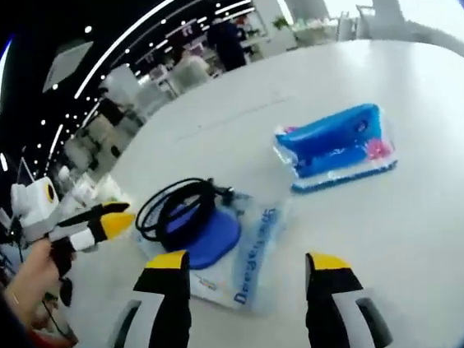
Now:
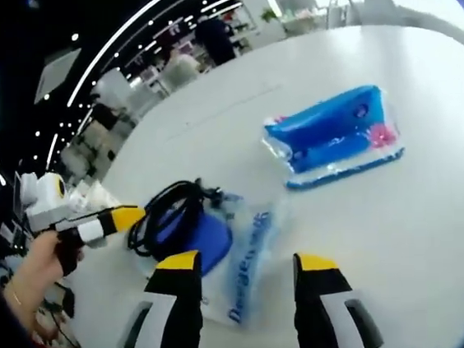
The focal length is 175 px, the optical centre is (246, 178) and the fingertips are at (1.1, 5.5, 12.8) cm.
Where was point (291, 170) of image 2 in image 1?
[296, 175]
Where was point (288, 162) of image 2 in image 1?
[294, 168]
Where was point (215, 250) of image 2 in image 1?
[225, 242]
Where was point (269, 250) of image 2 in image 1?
[275, 242]
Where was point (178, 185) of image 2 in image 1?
[191, 182]
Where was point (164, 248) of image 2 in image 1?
[173, 238]
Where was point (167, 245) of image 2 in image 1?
[176, 236]
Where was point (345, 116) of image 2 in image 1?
[346, 130]
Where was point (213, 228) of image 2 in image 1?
[224, 222]
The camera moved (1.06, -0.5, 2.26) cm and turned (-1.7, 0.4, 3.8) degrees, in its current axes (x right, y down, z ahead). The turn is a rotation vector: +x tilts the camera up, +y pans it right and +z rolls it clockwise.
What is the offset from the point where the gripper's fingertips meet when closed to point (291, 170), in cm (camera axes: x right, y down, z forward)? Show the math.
Match in image 1: (296, 175)
Lens distortion: small
With the camera's turn undone = (296, 175) rotated by (1.7, -0.4, -3.8) degrees = (294, 167)
Parallax in x = 294 − 291 = 3 px, too small to triangulate
Depth ≈ 15.9 cm
Right of the camera = (x − centre x) × depth ÷ focal length = (291 − 246) × 15.9 ÷ 175 = 4.1 cm
Down from the camera = (y − centre y) × depth ÷ focal length = (170 − 178) × 15.9 ÷ 175 = -0.7 cm
From the fingertips = (right, down, depth) − fingertips = (4.1, -0.7, 15.9) − (1.1, 5.5, 12.8) = (3.0, -6.2, 3.1) cm
Would closing now pinch that exact spot? no
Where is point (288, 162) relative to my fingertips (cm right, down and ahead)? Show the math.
Match in image 1: (294, 168)
Lens distortion: small
With the camera's turn undone = (294, 168) rotated by (1.7, -0.4, -3.8) degrees = (292, 160)
Parallax in x = 292 − 288 = 4 px, too small to triangulate
Depth ≈ 15.4 cm
Right of the camera = (x − centre x) × depth ÷ focal length = (288 − 246) × 15.4 ÷ 175 = 3.7 cm
Down from the camera = (y − centre y) × depth ÷ focal length = (162 − 178) × 15.4 ÷ 175 = -1.4 cm
From the fingertips = (right, down, depth) − fingertips = (3.7, -1.4, 15.4) − (1.1, 5.5, 12.8) = (2.6, -6.9, 2.6) cm
Would closing now pinch that exact spot? no
